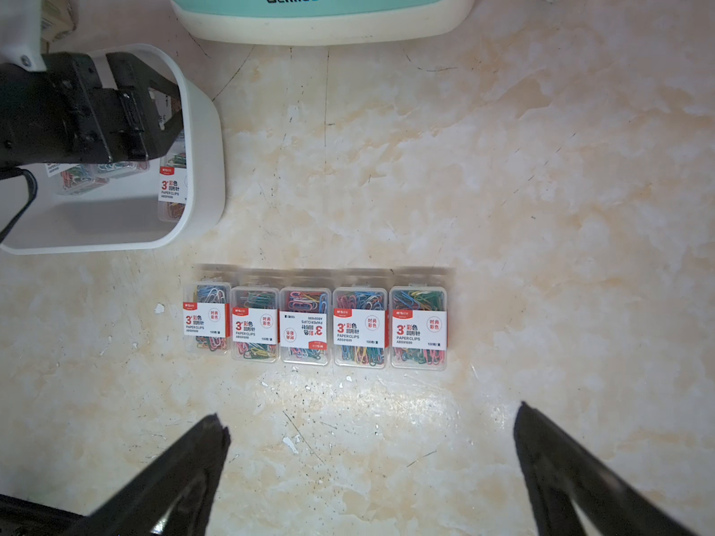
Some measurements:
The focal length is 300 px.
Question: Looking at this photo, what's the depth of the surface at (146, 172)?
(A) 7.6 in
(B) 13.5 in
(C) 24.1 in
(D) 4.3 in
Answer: B

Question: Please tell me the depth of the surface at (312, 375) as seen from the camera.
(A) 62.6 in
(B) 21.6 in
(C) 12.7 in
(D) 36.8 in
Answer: C

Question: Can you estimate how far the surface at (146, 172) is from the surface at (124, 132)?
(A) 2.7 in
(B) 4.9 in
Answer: B

